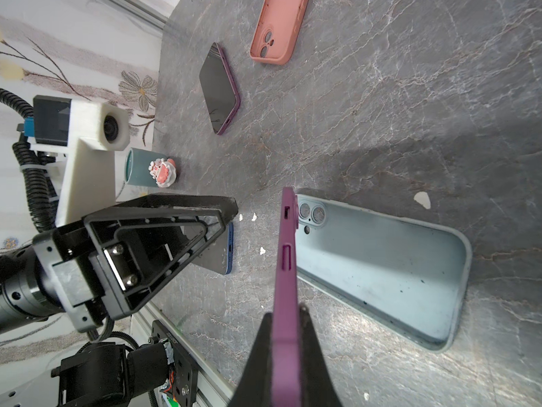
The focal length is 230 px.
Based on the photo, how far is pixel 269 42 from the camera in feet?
0.955

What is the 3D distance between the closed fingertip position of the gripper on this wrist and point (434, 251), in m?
0.117

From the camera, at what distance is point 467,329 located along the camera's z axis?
13.2 centimetres

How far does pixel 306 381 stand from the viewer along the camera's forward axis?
62 mm

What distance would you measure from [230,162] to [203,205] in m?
0.151

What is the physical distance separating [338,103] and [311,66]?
0.197 ft

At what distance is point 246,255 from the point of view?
303 millimetres

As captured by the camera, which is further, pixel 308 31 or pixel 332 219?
pixel 308 31

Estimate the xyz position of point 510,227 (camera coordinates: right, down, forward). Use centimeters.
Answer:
(13.4, 1.2, 12.0)

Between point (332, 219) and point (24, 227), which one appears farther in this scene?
point (24, 227)

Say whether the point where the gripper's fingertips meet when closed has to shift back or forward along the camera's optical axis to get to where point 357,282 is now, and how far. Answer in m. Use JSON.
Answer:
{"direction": "forward", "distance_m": 0.090}

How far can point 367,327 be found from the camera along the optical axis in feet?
0.587

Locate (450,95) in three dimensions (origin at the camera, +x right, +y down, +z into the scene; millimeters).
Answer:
(120, -68, 144)

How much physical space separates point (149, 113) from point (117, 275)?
26.67 inches

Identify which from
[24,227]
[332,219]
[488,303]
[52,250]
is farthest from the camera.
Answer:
[24,227]

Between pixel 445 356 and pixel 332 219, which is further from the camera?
pixel 332 219

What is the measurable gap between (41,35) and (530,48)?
85.7cm

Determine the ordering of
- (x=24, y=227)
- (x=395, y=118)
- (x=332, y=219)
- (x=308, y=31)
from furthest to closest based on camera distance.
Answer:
(x=24, y=227) → (x=308, y=31) → (x=332, y=219) → (x=395, y=118)

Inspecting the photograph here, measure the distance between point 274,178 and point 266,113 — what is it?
8.3 cm

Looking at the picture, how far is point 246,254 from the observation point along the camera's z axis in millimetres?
303

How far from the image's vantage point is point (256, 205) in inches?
11.50

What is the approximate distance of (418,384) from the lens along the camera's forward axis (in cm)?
15.1

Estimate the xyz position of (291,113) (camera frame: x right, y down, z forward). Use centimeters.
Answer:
(2.5, -9.6, 25.6)

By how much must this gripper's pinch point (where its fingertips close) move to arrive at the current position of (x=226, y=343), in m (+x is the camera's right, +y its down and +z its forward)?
(-0.065, 0.131, 0.229)

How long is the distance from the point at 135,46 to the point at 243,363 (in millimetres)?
802

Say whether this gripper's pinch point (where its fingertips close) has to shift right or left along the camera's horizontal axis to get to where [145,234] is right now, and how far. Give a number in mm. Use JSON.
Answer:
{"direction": "left", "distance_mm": 99}

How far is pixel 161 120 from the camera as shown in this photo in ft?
2.064
